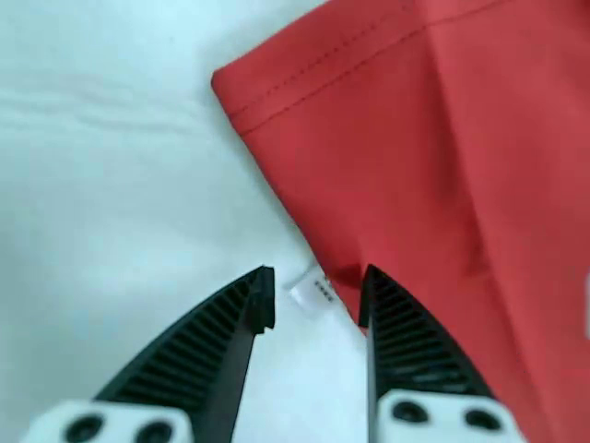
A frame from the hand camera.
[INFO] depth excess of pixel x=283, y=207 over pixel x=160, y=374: 4.5 cm
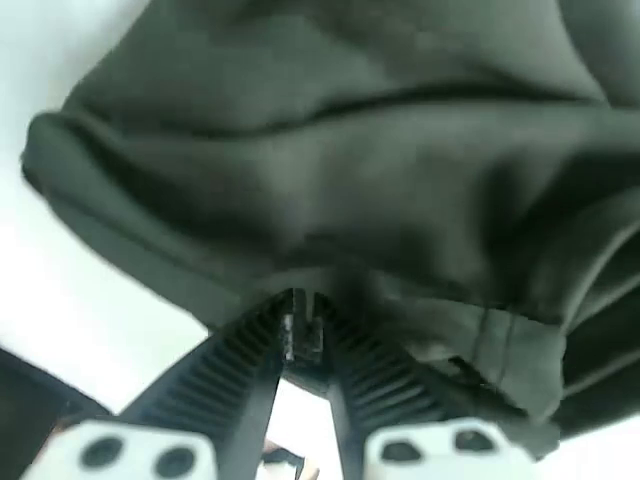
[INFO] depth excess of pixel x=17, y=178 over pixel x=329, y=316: 5.0 cm
